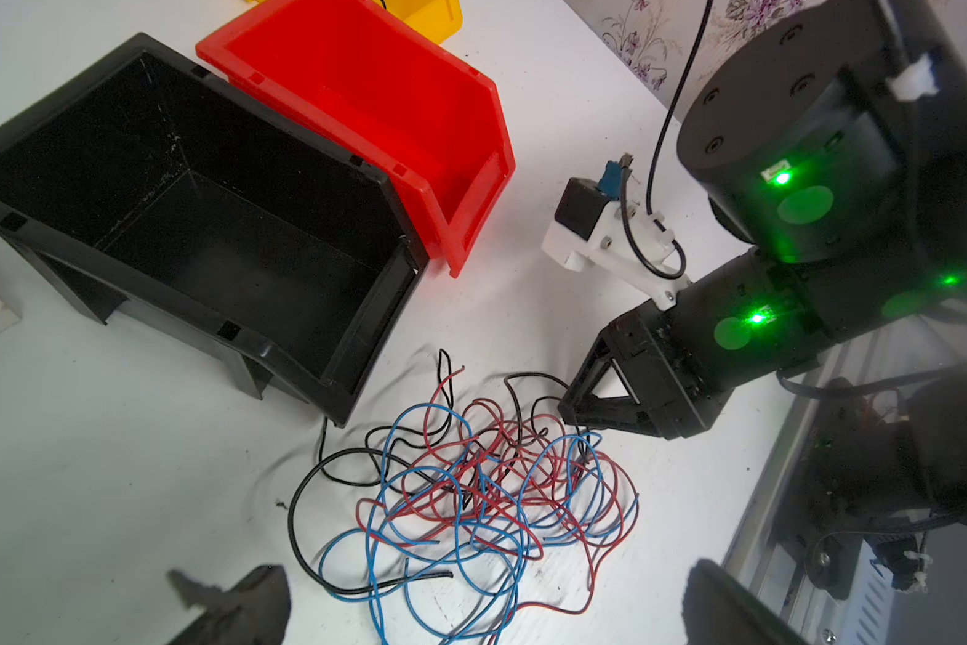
- What is the remaining forward travel for the fingers to reach the black plastic bin near (160, 193) (inches)? Just the number.
= 8.3
- how much further does the gripper need to advance to be level with the red plastic bin near (329, 60)
(Unit: inches) Just the number.
= 12.3
- Give me the in-plane correction for aiming the gripper at the black plastic bin near (160, 193). (Unit: inches) Just the number. Use signs: + is right and up.
= [-8.1, +2.0]
- How far should the fingers shift up or down, in the wrist frame, to be in line with the red plastic bin near (329, 60) (inches)? Just the number. Positive means up.
= +5.0
- On which side, left or right, of the fingers is the red plastic bin near (329, 60)?
= left
